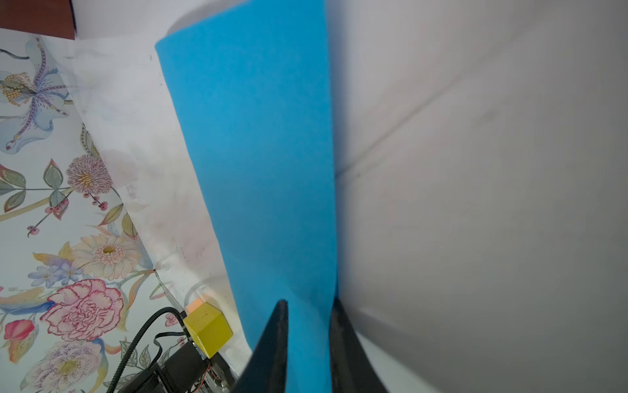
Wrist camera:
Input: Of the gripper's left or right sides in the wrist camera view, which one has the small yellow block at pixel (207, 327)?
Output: left
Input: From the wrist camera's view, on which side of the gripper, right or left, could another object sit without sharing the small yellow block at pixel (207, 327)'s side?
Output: right
